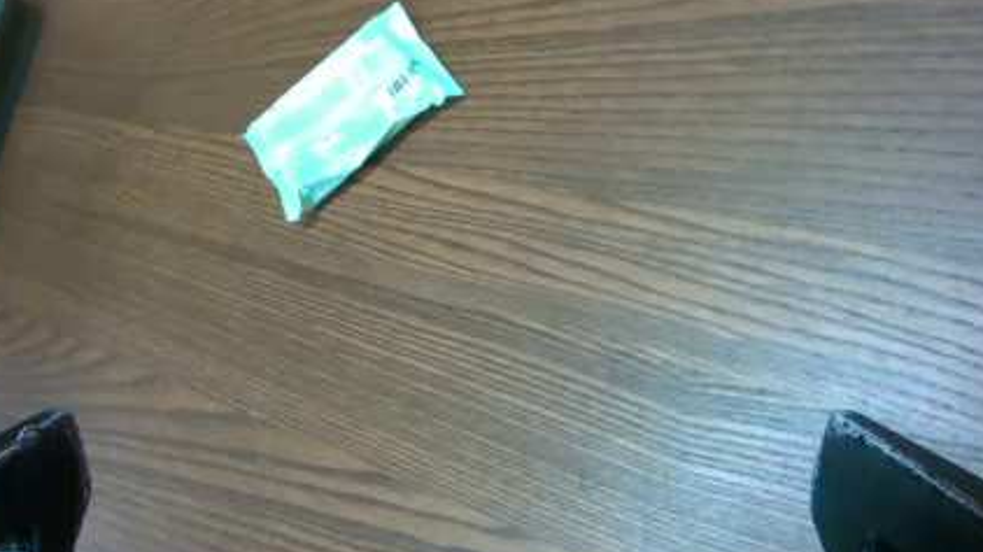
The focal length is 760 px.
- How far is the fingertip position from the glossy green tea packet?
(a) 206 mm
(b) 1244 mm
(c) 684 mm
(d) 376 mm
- (d)
